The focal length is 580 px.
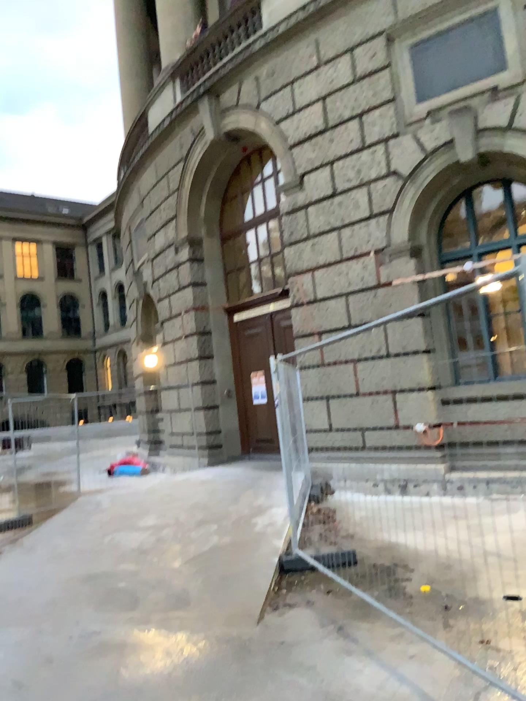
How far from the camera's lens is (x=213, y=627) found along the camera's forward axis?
3.96 m

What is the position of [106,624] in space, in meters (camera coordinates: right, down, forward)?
(-1.09, 1.98, 4.10)

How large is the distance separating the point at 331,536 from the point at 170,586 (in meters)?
1.40

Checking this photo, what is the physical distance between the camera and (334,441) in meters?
4.37

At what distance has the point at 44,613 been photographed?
4320mm

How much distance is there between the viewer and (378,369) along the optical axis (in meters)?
3.63

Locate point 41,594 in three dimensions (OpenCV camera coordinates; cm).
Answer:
(-177, 202, 468)

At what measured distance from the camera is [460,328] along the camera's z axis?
2787mm

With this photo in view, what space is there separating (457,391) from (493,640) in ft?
4.60

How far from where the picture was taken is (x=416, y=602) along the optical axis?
10.7ft

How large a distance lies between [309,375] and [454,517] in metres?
2.09

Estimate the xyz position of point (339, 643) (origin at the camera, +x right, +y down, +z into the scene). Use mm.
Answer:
(477, 1840, 3562)

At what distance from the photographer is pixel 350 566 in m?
4.23

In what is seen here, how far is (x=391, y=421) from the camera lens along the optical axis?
136 inches

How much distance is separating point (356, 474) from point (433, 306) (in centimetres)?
153

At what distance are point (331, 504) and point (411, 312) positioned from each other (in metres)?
2.01

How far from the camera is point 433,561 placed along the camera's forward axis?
3.13 metres
